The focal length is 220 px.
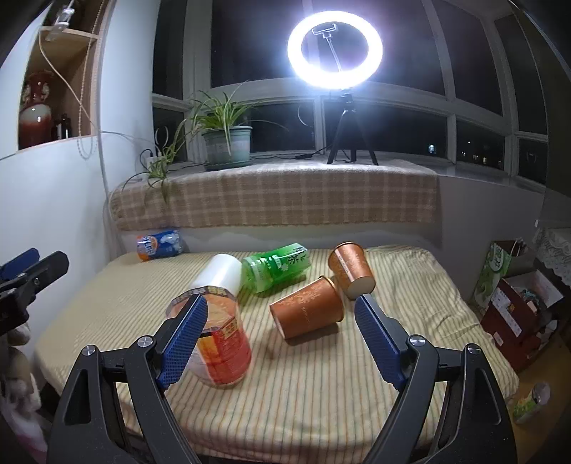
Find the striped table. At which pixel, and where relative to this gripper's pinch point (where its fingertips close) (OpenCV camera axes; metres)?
(321, 393), offset (0.043, 0.136, 0.066)

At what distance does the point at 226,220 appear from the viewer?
0.524m

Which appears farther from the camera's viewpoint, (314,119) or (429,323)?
(314,119)

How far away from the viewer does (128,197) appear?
52.0 centimetres

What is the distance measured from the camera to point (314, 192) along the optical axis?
1.563ft

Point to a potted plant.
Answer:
(227, 145)

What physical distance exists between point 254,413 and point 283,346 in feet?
0.346

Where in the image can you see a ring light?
(335, 46)

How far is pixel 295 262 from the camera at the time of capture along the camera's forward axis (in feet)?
1.278

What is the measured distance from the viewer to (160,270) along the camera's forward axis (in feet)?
1.519

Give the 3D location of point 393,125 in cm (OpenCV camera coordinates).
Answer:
(66.5, -66.2, 105.7)

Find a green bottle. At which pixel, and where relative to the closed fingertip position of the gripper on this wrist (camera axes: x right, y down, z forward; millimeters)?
[277, 266], offset (-9, 13, 239)

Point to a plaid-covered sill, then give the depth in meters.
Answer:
(278,195), 0.487 meters

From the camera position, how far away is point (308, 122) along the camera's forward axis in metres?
1.103

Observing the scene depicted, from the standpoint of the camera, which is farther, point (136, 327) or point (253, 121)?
point (253, 121)

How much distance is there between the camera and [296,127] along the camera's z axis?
44.51 inches

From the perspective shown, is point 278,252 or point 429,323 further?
point 278,252

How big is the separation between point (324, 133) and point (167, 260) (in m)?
1.010

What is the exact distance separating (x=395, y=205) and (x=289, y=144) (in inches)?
34.49

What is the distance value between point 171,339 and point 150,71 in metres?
1.040

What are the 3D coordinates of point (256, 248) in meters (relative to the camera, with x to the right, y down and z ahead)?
(-0.064, 0.029, 0.550)

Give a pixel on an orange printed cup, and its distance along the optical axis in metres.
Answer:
(223, 348), 0.191 metres

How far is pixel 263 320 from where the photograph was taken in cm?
31.4
